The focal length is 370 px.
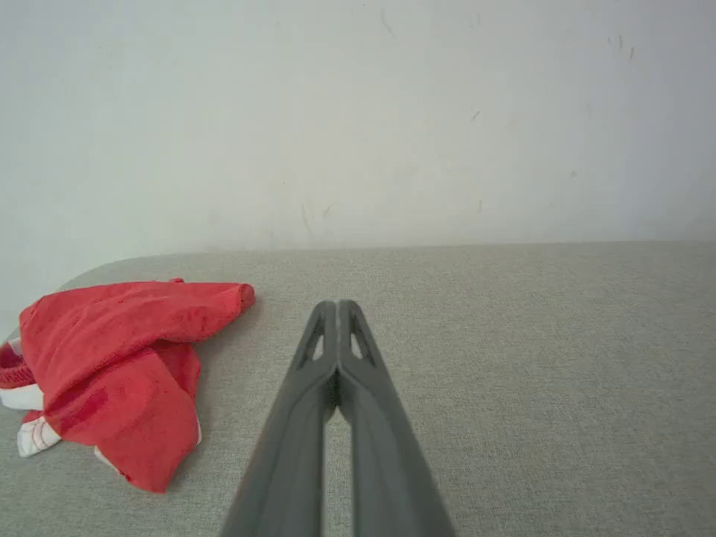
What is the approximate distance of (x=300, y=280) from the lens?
38.6 cm

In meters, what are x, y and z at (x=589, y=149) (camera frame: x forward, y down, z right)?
(0.511, -0.166, 0.322)

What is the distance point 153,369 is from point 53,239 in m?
0.549

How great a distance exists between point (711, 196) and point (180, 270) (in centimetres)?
76.6

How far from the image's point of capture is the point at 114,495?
8.20 inches

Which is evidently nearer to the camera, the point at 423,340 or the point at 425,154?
the point at 423,340

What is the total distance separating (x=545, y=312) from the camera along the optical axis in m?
0.325

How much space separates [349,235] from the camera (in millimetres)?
595

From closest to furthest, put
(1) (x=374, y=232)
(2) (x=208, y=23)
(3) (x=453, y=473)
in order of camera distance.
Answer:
(3) (x=453, y=473) → (2) (x=208, y=23) → (1) (x=374, y=232)

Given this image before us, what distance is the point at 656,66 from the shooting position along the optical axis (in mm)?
446

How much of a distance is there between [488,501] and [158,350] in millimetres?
220

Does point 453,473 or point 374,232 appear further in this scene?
point 374,232

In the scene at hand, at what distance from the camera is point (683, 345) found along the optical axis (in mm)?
287

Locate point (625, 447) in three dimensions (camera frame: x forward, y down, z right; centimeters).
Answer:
(22.0, 10.7, 15.9)

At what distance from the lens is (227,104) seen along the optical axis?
476 millimetres

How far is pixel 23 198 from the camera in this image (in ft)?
1.820

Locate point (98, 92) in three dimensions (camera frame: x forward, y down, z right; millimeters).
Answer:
(464, -232, -344)

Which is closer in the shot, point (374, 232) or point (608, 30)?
point (608, 30)

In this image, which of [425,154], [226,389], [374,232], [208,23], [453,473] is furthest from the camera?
[374,232]

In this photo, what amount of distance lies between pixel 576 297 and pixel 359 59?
361 mm

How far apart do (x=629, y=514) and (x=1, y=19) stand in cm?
75.9

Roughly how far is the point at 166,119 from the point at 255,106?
12.5cm

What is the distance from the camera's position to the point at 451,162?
523 mm
